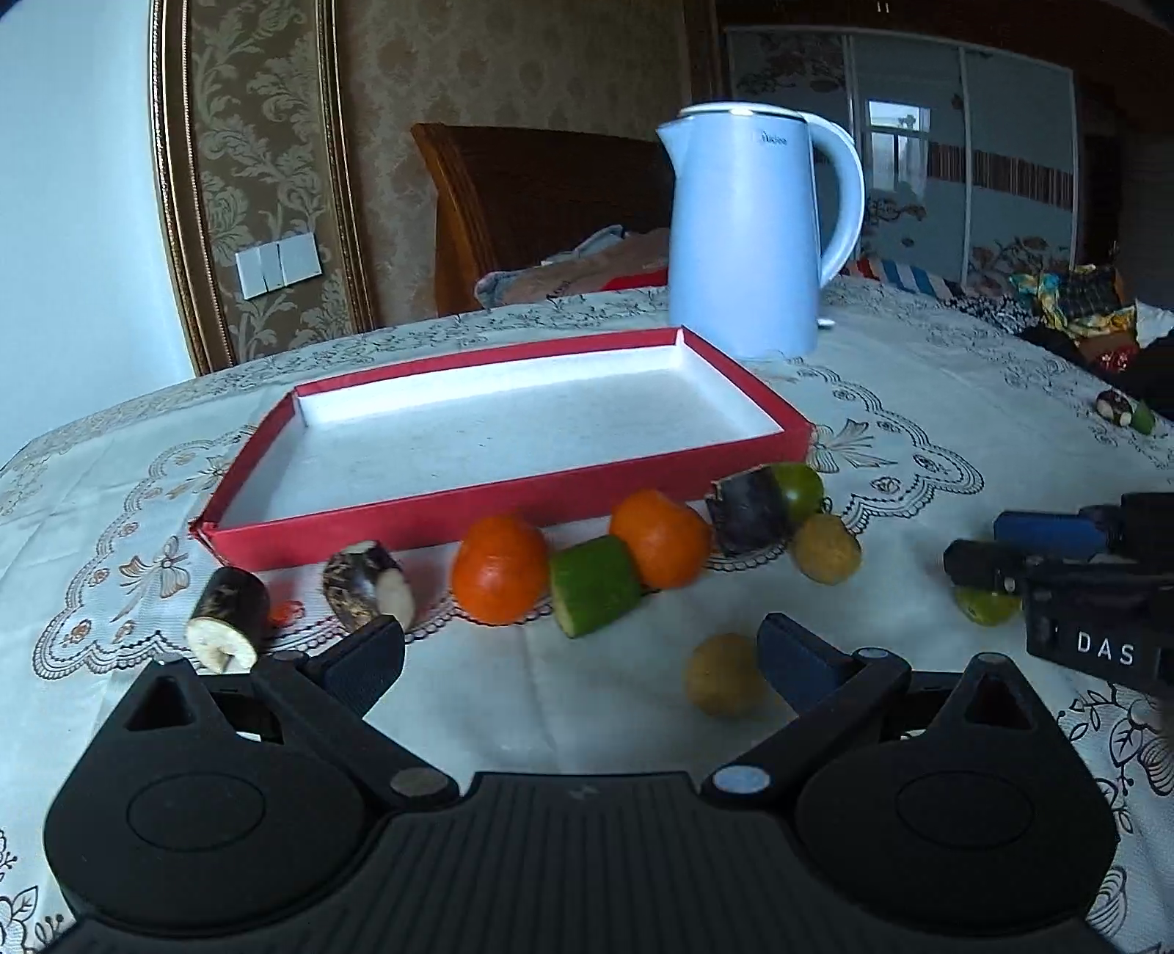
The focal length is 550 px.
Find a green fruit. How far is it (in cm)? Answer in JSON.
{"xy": [593, 577], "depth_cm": 20.0}
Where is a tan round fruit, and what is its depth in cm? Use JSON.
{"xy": [723, 680], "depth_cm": 16.5}
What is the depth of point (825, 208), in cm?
305.3
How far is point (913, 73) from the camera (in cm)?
221.1
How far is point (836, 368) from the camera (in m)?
0.441
